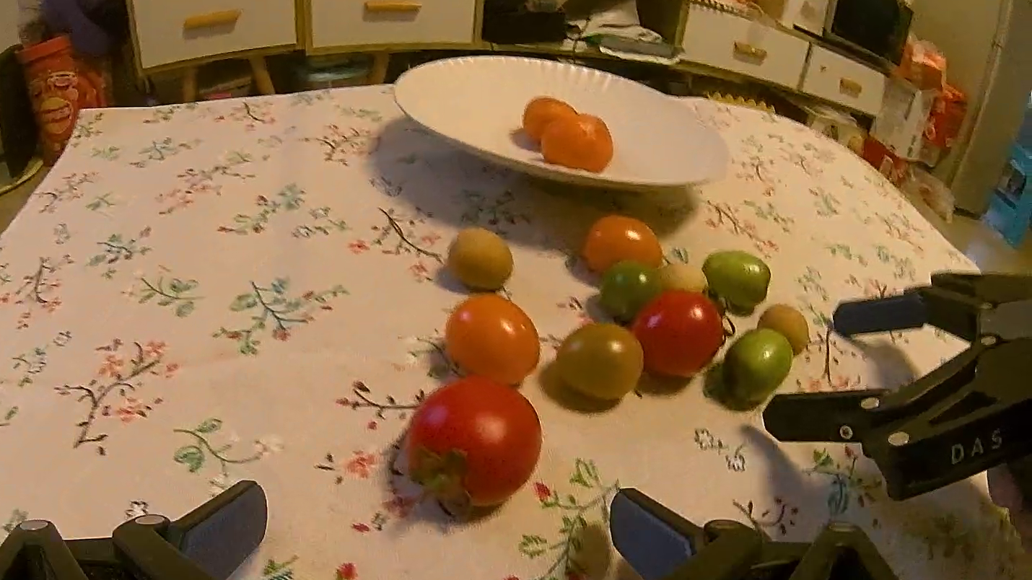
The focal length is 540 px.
Before the grasp: does the pale round fruit at (480,261) fit within a 0.04 metres grip aperture? Answer yes or no. yes
Tell me the distance from the camera to the pale round fruit at (480,261). Round it. 0.22 metres
Identify whichever of the orange tomato at (492,339) and the white plate lies farther from the camera. the white plate
